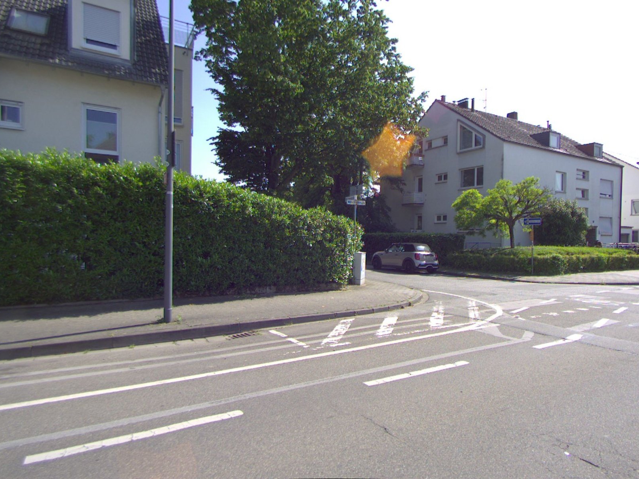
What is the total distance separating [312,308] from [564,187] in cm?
2737

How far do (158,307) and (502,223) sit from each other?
20.0 m

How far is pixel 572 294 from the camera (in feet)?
34.0

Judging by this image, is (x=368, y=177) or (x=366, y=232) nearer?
(x=366, y=232)

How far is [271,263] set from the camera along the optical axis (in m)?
10.2

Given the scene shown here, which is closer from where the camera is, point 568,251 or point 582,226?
point 568,251

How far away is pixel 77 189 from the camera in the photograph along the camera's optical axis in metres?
8.09

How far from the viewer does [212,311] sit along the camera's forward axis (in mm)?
7850

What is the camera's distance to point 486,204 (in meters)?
20.4

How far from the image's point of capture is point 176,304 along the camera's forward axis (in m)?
8.49

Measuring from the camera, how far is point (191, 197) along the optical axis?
29.2 ft

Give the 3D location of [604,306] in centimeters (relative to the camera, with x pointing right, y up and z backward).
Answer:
(638, -145, -849)

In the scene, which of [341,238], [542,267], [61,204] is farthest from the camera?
[542,267]

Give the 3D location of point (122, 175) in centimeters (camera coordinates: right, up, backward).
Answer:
(-409, 128, -838)

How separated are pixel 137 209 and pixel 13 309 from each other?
2.81m

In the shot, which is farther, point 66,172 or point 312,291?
point 312,291

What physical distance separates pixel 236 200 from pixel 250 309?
2.70 meters

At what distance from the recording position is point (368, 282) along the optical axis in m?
12.8

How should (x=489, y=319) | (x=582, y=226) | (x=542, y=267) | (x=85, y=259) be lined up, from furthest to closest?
(x=582, y=226) → (x=542, y=267) → (x=85, y=259) → (x=489, y=319)

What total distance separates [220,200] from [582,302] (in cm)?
897

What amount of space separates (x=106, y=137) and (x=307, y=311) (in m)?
9.32

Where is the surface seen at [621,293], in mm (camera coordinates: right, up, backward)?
(8743, -1509, -10970)

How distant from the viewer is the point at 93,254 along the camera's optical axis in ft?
26.9
